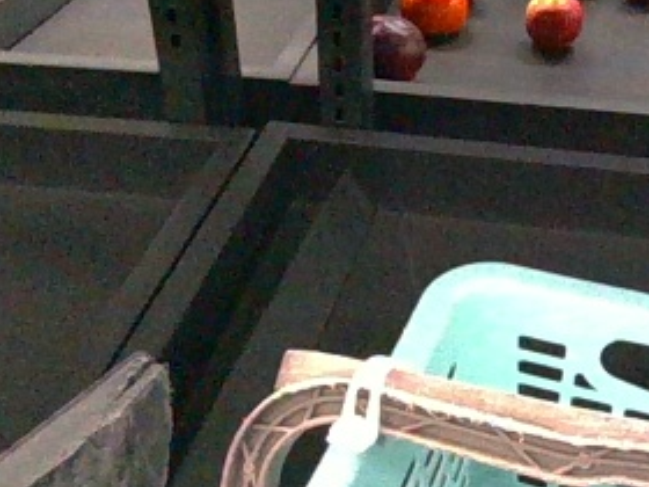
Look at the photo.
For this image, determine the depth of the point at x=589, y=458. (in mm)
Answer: 236 millimeters
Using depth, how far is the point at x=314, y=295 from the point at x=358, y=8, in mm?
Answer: 252 millimeters
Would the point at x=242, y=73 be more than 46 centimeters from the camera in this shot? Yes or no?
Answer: Yes
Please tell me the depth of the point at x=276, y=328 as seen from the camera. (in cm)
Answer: 72.4 centimeters
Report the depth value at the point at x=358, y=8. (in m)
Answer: 0.798 meters
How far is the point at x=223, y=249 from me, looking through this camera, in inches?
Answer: 29.1 inches
